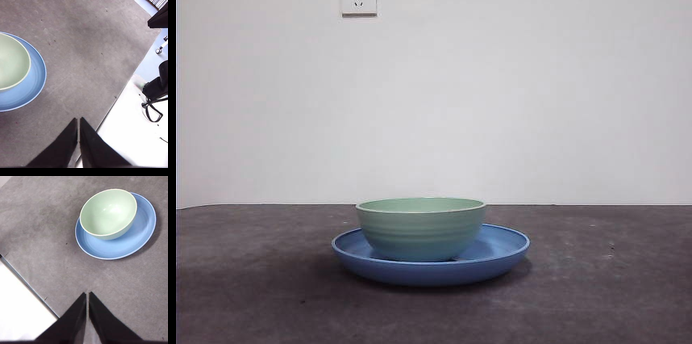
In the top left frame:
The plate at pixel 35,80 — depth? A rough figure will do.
roughly 34 cm

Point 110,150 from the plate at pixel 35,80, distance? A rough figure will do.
roughly 29 cm

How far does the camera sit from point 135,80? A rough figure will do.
roughly 56 cm

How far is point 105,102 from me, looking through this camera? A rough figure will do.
roughly 46 cm

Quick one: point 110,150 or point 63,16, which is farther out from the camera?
point 63,16

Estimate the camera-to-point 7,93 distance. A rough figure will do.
roughly 30 cm

